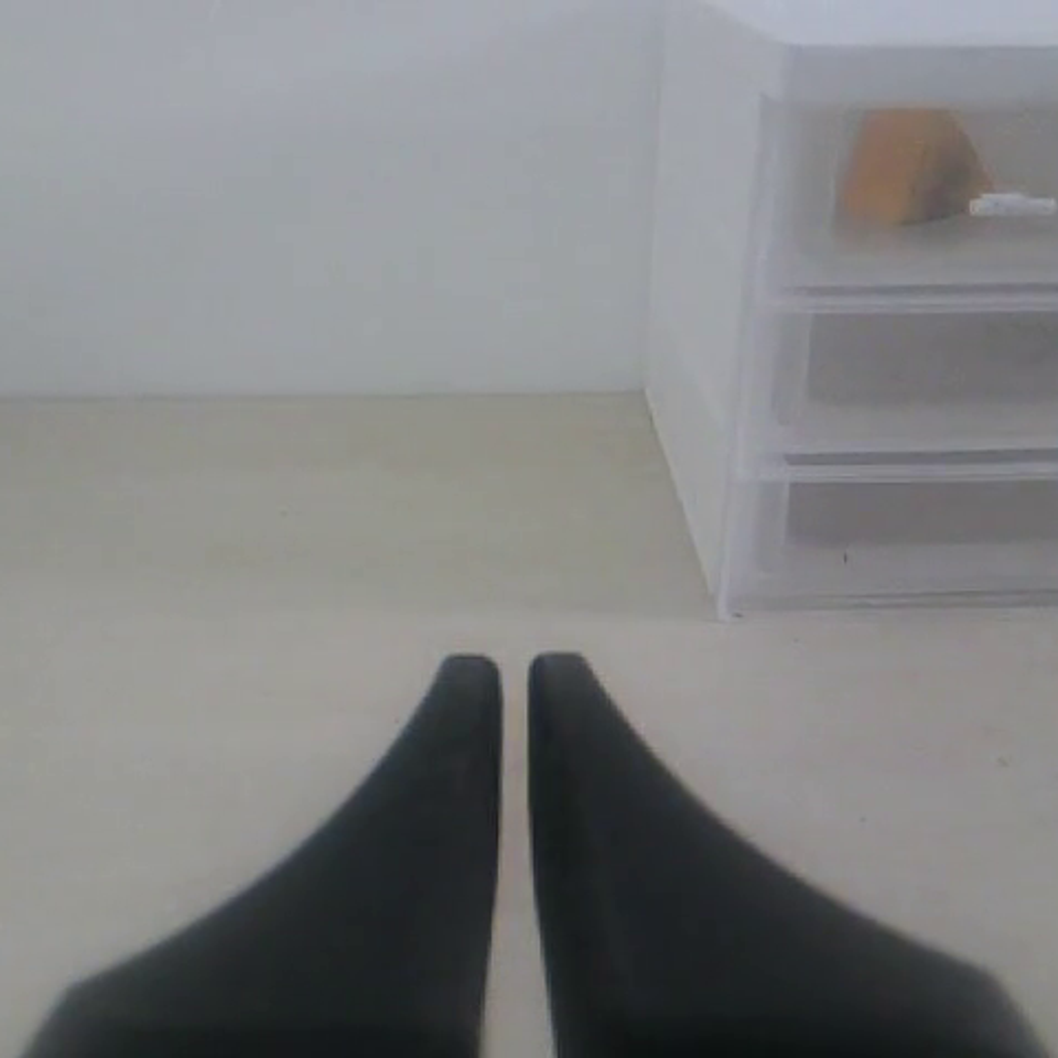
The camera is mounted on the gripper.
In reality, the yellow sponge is 51 mm wide.
